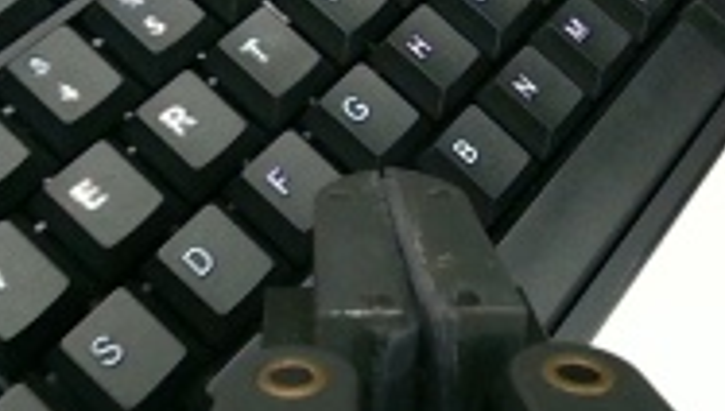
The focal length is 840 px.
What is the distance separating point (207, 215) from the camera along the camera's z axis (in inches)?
5.08

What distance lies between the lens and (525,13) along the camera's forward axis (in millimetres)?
162

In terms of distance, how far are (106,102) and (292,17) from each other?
0.038 metres

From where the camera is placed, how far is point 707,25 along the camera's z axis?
0.573 feet

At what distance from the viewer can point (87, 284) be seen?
12.3 centimetres

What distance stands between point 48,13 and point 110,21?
0.011 meters

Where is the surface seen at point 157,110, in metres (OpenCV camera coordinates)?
(-0.033, -0.015, 0.132)

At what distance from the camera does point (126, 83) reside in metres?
0.132

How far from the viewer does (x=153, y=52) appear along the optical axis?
13.5 cm

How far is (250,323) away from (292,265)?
0.012m

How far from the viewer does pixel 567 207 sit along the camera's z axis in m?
0.150

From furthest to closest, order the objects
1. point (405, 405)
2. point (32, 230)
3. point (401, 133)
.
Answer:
point (401, 133) > point (32, 230) > point (405, 405)

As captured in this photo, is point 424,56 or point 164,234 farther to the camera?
point 424,56

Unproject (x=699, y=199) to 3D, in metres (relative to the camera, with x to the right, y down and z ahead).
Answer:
(0.071, -0.001, 0.182)

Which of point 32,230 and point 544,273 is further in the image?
point 544,273

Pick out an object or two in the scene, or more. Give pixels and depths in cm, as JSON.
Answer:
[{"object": "keyboard", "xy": [269, 48], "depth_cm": 14.2}]

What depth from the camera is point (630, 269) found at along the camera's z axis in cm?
15.3

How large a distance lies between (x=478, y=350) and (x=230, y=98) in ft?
0.266
